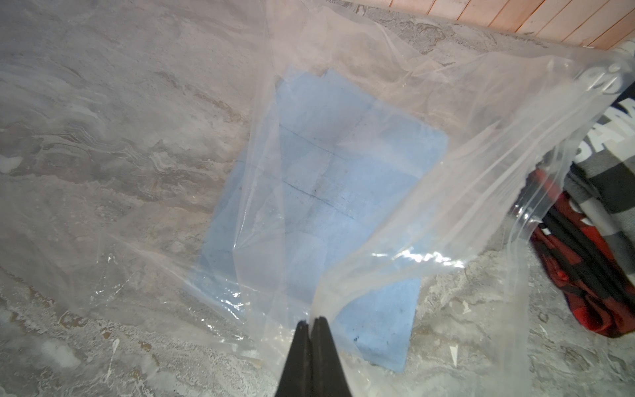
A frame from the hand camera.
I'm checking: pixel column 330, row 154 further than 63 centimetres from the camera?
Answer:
no
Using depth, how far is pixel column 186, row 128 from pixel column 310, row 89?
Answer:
16.0 centimetres
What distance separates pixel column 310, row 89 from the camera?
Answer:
29.7 centimetres
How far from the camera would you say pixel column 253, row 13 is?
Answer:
32.2 centimetres
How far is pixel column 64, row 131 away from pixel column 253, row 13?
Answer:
27.1 centimetres
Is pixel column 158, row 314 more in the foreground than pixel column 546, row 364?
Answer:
yes
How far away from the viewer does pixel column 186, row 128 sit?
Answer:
25.5 centimetres
